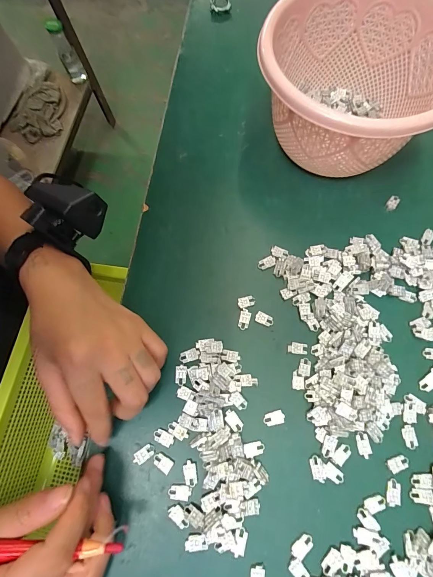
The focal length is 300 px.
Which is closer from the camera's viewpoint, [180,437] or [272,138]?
[180,437]

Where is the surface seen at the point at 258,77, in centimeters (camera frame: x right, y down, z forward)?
(4.5, -22.3, 32.2)

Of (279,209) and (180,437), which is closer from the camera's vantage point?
(180,437)

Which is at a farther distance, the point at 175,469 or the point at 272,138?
the point at 272,138

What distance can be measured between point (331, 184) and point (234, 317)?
0.505ft

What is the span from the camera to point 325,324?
0.237m

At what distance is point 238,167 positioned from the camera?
0.290 m

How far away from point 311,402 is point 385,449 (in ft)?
0.189

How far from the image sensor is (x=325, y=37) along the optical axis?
26.7cm

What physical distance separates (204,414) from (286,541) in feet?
0.309

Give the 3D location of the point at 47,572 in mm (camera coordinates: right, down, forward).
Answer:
(-82, 139, 149)

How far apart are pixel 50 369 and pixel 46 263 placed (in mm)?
77

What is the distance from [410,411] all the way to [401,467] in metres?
0.038

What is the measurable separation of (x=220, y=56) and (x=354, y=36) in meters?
0.137

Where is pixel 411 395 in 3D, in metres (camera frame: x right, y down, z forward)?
(0.142, 0.078, 0.222)

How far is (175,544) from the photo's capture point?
19.8 cm

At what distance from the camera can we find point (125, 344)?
0.197 m

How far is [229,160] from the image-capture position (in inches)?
11.48

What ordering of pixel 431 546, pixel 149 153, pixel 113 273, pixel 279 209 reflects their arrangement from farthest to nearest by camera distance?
1. pixel 149 153
2. pixel 113 273
3. pixel 279 209
4. pixel 431 546

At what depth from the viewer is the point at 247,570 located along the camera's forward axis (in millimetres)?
192

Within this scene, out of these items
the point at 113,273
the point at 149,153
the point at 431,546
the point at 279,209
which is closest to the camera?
the point at 431,546

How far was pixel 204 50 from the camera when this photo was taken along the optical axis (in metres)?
0.336

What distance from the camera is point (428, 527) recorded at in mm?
196
